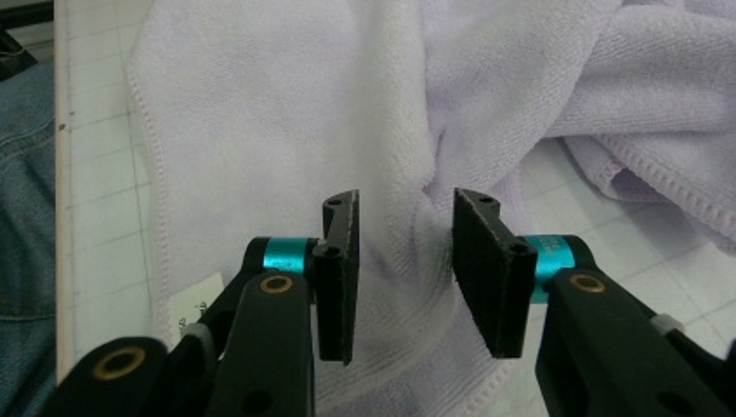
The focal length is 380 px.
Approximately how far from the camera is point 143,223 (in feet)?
0.441

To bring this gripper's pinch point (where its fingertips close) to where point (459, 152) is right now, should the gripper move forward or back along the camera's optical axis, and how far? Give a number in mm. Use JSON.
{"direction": "forward", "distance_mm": 33}

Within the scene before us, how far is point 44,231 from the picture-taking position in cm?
24.9

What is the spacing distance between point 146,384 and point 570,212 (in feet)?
0.445

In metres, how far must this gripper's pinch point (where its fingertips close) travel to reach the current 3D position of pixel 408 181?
0.015

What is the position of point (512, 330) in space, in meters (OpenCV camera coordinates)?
(0.029, 0.024, 0.074)

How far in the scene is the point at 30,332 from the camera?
217 millimetres

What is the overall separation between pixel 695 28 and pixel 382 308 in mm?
123

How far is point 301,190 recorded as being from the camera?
0.460 ft

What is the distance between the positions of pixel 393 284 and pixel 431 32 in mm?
108

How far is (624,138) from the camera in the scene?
129mm

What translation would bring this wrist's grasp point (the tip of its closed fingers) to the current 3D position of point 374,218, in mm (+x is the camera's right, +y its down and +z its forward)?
(-7, -3, 8)

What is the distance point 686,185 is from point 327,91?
132 mm

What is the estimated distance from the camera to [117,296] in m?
0.122

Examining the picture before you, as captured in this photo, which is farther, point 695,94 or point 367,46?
point 367,46

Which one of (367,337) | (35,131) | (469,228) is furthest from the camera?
(35,131)

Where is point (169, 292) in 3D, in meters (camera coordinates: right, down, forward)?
(-0.064, 0.028, 0.122)

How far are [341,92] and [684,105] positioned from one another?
0.392 feet

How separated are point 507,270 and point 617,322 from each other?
0.74 inches

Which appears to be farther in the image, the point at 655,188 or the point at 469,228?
the point at 655,188

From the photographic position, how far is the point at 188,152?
5.82 inches

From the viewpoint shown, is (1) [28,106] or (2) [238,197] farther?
(1) [28,106]

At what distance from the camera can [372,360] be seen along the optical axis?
11.1 centimetres

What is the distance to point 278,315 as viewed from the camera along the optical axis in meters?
0.061

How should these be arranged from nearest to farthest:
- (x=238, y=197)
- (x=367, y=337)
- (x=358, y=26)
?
(x=367, y=337), (x=238, y=197), (x=358, y=26)

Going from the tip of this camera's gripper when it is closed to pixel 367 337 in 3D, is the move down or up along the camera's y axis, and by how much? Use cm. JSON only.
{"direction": "down", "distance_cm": 3.3}

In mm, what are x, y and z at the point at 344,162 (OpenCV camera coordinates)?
(-9, -17, 145)
